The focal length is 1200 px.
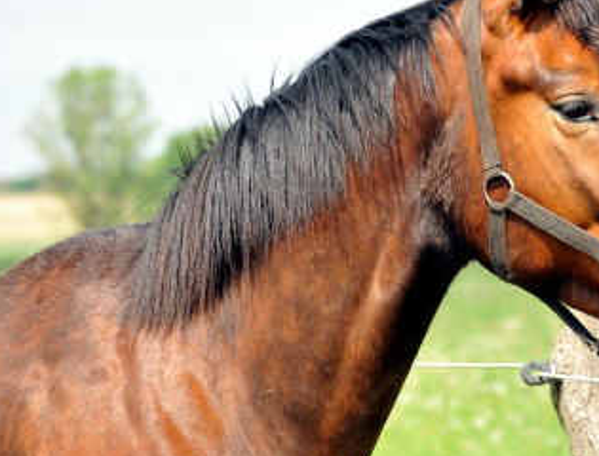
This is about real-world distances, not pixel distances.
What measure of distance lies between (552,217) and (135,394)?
1.11 metres

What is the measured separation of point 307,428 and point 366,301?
347 millimetres

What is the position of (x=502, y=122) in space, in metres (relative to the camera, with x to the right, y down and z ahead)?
(0.48, -0.25, 2.83)

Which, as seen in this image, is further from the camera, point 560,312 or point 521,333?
point 521,333

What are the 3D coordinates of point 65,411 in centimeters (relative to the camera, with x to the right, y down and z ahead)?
(-58, 45, 300)

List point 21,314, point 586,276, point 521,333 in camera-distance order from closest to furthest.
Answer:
point 586,276, point 21,314, point 521,333

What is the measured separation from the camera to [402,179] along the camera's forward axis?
295 centimetres

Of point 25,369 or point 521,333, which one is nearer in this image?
point 25,369

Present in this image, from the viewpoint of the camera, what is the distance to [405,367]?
3025mm

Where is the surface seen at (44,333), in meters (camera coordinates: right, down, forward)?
(-0.67, 0.28, 3.18)

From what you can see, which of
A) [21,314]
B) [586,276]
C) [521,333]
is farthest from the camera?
[521,333]

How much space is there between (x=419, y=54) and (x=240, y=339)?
0.84 meters

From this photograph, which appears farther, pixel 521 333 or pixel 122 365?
pixel 521 333

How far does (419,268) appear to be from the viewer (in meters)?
2.92

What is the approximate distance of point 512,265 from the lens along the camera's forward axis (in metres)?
2.82

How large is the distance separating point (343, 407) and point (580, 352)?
1255 millimetres

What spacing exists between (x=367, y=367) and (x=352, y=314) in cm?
14

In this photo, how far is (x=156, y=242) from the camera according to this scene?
3.13m

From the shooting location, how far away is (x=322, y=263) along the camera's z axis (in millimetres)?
2971

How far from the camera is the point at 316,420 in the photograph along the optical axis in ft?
9.71

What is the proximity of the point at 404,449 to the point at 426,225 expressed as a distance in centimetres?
758

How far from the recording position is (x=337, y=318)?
116 inches

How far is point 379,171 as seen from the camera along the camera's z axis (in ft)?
9.69
